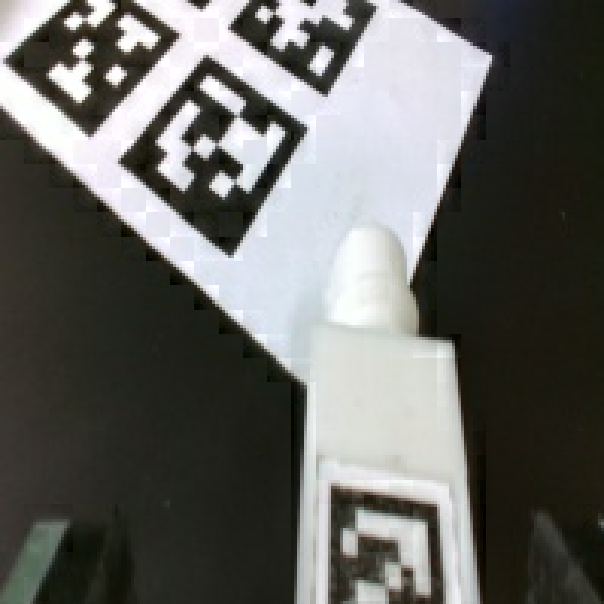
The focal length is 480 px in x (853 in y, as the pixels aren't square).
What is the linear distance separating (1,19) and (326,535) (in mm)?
193

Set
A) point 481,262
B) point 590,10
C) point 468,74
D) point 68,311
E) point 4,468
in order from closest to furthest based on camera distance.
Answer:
point 4,468
point 68,311
point 481,262
point 468,74
point 590,10

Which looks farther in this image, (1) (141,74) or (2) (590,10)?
(2) (590,10)

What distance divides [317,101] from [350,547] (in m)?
0.13

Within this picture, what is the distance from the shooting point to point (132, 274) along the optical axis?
0.482 ft

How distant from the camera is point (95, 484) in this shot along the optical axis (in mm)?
119

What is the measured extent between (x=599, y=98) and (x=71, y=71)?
216 millimetres

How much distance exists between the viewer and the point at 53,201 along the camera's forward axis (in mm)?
157

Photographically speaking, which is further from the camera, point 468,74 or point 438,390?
point 468,74

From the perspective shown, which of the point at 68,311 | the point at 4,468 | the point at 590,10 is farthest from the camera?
the point at 590,10

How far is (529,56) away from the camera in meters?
0.21

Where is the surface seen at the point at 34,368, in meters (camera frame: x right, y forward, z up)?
(-0.073, 0.131, -0.010)

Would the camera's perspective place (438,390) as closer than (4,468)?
Yes

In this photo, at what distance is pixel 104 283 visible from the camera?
0.475ft

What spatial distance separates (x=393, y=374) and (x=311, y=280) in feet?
0.19

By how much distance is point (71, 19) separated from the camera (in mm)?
201

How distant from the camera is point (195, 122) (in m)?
0.18

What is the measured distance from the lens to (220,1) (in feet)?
0.70

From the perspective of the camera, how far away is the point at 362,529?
8.5cm

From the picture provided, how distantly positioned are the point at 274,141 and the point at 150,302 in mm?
60

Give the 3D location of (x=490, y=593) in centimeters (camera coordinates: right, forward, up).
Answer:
(4.5, 11.4, -3.9)

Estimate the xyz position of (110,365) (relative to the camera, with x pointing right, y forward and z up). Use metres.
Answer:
(-0.053, 0.133, -0.010)

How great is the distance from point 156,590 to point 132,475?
1.9cm
